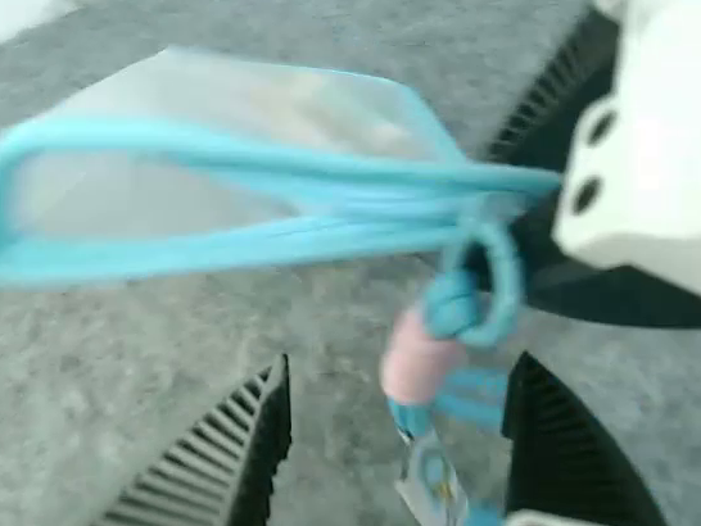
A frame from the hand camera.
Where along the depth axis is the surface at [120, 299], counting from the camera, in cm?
about 23.9 centimetres

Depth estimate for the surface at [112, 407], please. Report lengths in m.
about 0.215 metres

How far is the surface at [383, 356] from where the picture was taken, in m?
about 0.208 metres

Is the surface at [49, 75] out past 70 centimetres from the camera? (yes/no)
no

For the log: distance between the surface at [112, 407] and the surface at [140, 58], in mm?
about 208 millimetres

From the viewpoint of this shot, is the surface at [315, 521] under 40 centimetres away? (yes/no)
yes

